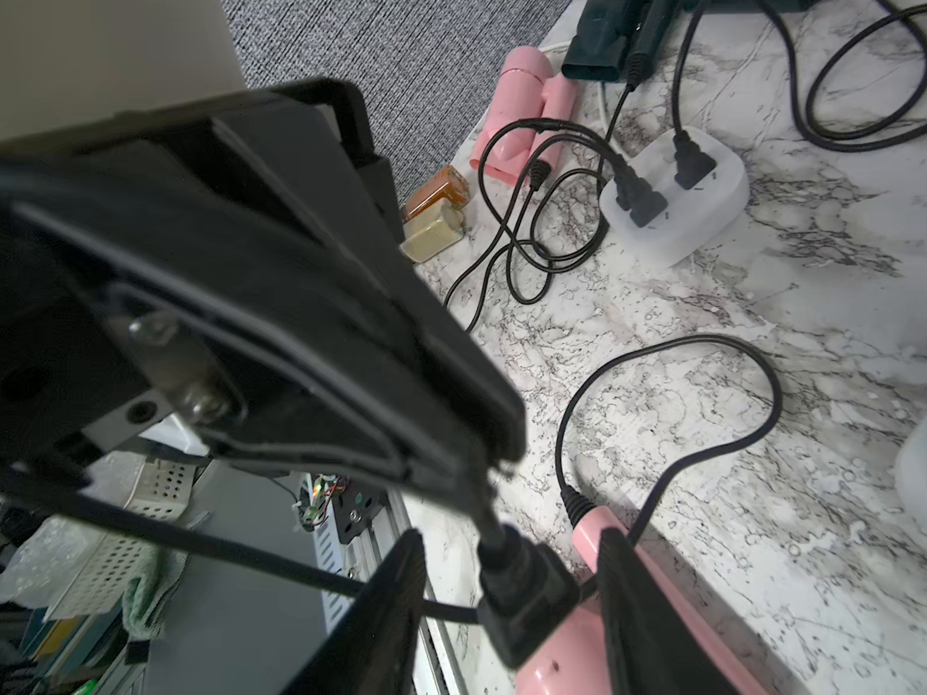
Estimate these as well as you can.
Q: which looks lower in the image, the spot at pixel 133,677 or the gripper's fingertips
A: The spot at pixel 133,677 is lower in the image.
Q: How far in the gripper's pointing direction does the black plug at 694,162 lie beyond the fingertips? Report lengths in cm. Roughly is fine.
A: Estimated 26cm.
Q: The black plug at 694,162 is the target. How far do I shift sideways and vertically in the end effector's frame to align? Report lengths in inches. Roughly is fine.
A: Move the gripper 5in right and 2in up.
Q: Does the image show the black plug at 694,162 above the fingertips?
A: Yes.
